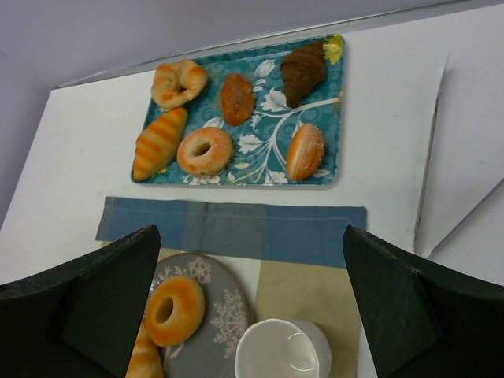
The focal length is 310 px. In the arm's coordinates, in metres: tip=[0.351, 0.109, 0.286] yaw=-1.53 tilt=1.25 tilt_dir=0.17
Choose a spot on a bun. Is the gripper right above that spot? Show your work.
Bun: pixel (175, 309)
Where the gripper would land: (335, 279)
Offset right in the picture ≈ -0.209 m
Offset up in the picture ≈ -0.035 m
Picture right, in the arm's axes = (cos(yaw), sin(yaw)) = (cos(-1.53), sin(-1.53)) = (0.041, -0.999)
Picture up, in the arm's axes = (-sin(yaw), cos(yaw)) = (0.999, 0.041)
Move = offset right × picture right + offset up × picture up = -0.209 × (0.041, -0.999) + (-0.035) × (0.999, 0.041) = (-0.044, 0.207) m
New position = tip + move = (0.351, 0.109) + (-0.044, 0.207) = (0.307, 0.316) m
Distance to move = √((-0.044)² + 0.207²) = 0.212 m
Lined up (within 0.02 m)? 0.212 ≥ 0.02, so no
